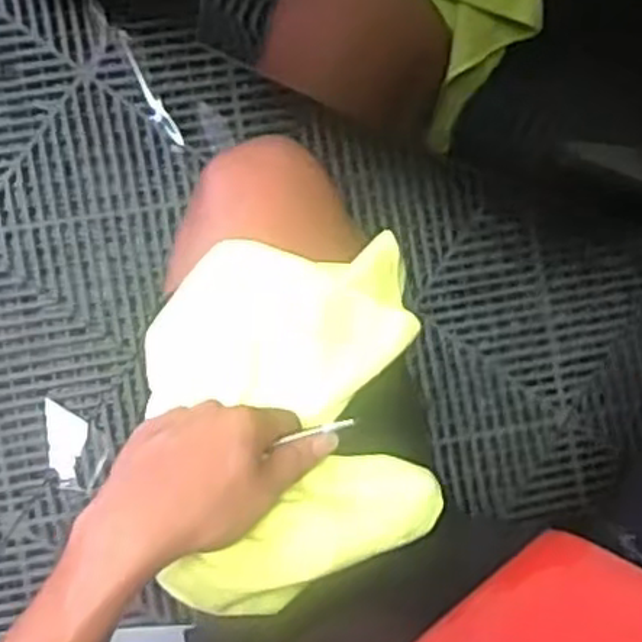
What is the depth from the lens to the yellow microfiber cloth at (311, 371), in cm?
59.5
